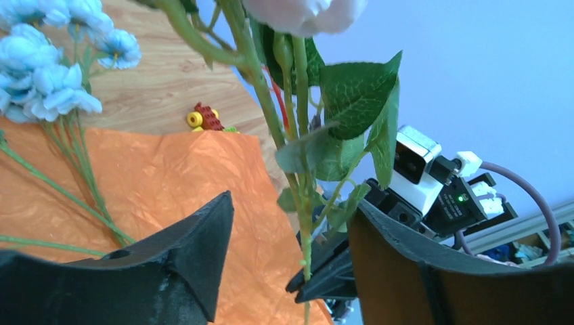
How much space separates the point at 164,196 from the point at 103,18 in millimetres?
250

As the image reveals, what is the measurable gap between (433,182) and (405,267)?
217 millimetres

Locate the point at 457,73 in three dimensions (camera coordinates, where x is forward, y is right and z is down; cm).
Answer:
(63.4, 36.2, -20.1)

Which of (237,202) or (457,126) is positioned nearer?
(237,202)

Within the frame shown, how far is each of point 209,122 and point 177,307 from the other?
0.509 meters

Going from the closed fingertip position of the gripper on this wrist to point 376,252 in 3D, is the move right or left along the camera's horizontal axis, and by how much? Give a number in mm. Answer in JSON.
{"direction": "right", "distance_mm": 28}

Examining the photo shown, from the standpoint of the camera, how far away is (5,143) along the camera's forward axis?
0.300 meters

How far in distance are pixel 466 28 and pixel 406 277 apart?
703 mm

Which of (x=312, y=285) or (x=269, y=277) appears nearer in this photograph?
(x=312, y=285)

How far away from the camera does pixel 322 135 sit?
4.29 inches

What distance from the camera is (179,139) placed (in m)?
0.478

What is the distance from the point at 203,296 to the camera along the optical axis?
0.298 ft

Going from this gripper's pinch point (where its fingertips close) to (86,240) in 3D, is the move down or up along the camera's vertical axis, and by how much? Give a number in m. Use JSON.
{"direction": "down", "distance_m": 0.066}

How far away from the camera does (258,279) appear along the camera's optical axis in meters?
0.462

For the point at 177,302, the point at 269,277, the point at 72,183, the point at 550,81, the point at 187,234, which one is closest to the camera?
the point at 177,302

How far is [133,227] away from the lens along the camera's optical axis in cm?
36.6

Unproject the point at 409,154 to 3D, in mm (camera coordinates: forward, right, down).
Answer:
(253, 102, -10)

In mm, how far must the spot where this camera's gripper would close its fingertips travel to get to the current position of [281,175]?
539

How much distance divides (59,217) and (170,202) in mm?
134

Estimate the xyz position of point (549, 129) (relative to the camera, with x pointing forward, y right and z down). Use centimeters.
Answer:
(60.3, 53.7, -7.4)

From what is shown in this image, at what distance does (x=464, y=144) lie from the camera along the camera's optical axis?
2.218ft

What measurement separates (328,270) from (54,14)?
16.86 inches

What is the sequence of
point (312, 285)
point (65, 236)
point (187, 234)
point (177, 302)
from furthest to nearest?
point (65, 236) > point (312, 285) > point (187, 234) > point (177, 302)

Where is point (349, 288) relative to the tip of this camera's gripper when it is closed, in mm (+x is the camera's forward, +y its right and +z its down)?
(111, 53, 92)

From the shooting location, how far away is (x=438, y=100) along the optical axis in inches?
26.25

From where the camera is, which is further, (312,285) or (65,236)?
(65,236)

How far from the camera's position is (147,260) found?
0.067m
